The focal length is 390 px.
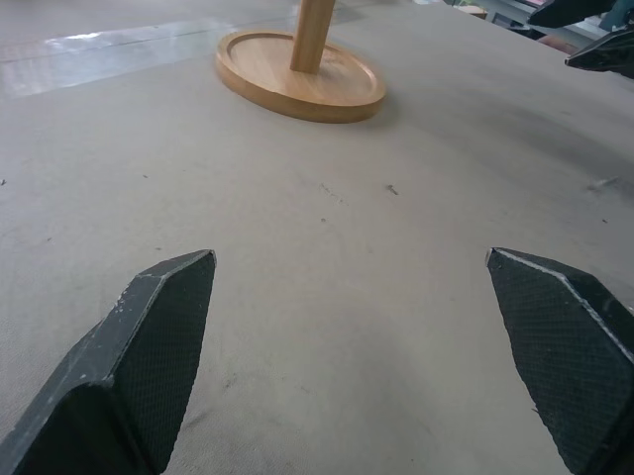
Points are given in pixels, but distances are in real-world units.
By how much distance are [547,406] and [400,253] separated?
10.8 centimetres

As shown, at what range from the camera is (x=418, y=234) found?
19.4cm

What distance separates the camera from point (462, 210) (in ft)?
0.716

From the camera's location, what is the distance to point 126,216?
6.16 inches

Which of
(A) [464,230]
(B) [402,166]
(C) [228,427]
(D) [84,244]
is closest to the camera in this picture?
(C) [228,427]

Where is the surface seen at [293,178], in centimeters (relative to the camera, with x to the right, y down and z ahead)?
(-1.2, -3.1, 20.2)

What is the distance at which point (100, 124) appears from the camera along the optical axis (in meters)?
0.194

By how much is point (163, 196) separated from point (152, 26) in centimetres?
20.3

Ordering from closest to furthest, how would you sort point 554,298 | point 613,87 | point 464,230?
point 554,298, point 464,230, point 613,87

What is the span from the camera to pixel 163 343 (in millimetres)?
71

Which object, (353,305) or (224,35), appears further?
(224,35)

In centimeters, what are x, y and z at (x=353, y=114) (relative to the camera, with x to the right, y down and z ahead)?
(2.4, -8.4, 26.1)

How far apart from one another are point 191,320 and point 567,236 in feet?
0.729

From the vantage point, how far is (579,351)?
0.067m

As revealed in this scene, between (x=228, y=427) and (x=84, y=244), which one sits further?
(x=84, y=244)

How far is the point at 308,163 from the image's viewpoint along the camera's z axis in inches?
8.46

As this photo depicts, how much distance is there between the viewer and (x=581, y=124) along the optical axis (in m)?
0.372

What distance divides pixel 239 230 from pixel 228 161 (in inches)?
1.94

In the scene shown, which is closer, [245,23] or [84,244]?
[84,244]

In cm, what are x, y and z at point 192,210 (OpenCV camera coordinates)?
(-5.4, -1.3, 16.8)

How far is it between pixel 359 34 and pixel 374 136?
22.3cm

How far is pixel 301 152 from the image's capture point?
0.727 feet

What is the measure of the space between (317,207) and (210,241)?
0.056 m
